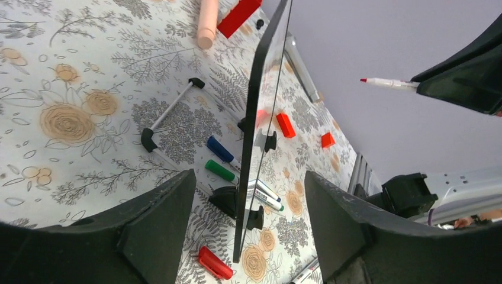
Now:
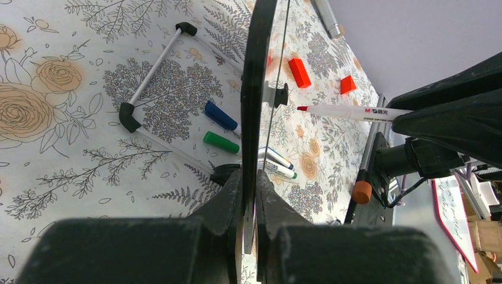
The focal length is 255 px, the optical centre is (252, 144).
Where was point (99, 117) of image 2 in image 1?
[126, 136]
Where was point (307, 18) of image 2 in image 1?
[291, 85]
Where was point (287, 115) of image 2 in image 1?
[275, 157]
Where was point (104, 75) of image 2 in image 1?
[133, 107]
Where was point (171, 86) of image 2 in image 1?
[182, 121]
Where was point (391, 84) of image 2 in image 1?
[367, 144]
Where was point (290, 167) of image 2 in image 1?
[278, 200]
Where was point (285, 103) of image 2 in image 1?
[273, 148]
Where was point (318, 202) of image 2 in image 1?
[303, 236]
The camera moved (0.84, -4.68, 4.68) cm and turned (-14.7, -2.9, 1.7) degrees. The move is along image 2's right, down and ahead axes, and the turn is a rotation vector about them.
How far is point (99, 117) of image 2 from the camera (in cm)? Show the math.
Same point in image 1: (126, 136)
Lens distortion: small
With the camera's turn undone = (126, 136) rotated by (14.7, 2.9, -1.7) degrees = (136, 73)
Disparity in y = 73 - 117 = -44 px
Pixels from centre = 73 - 144 = -71 px
Depth = (focal length * move down - pixels from centre * move ahead) / disparity = (255 * (-4.68) - (-71) * 4.68) / (-44) = (-1193.4 - (-332.28)) / (-44) = -861.12 / (-44) = 19.6 cm
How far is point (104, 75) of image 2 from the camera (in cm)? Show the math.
Same point in image 1: (133, 107)
Lens distortion: small
With the camera's turn undone = (133, 107) rotated by (14.7, 2.9, -1.7) degrees = (139, 41)
Disparity in x = 139 - 104 = 35 px
Pixels from centre = 139 - 252 = -113 px
Depth = (focal length * move right - pixels from centre * move ahead) / disparity = (255 * 0.84 - (-113) * 4.68) / 35 = (214.2 - (-528.84)) / 35 = 743.04 / 35 = 21.2 cm
